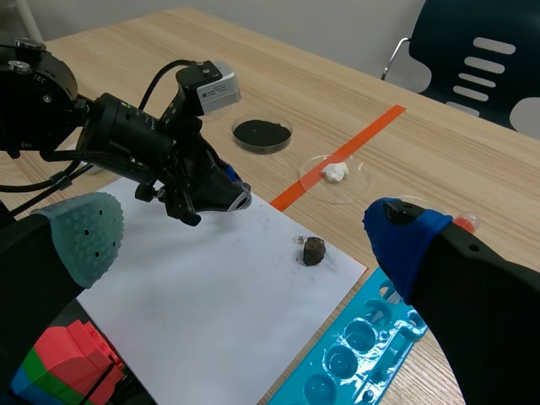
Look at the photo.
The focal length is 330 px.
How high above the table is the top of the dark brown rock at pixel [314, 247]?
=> 2.1 cm
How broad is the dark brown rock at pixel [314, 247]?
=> 2.1 cm
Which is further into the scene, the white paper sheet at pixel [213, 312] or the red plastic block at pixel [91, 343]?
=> the white paper sheet
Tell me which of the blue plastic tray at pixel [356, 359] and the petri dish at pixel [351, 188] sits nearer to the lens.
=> the blue plastic tray
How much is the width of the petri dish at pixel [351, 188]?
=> 9.4 cm
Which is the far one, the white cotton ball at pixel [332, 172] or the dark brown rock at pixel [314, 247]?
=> the white cotton ball
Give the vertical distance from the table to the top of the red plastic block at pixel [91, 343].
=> 1.9 cm
